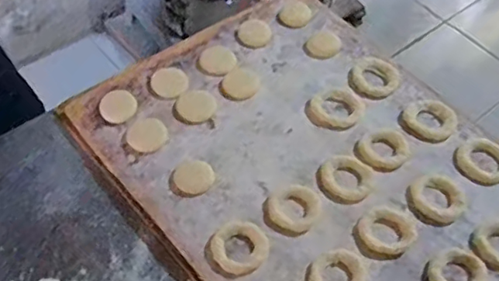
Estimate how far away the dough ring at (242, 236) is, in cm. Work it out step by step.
Edge pixels: (205, 249), (269, 249)
Real size ≈ 7.0 cm
Apparent size = 269 − 205 = 64 px
Focal length ≈ 550 px
Distance = focal length × real size / apparent size = 550 × 7.0 / 64 = 60.2 cm
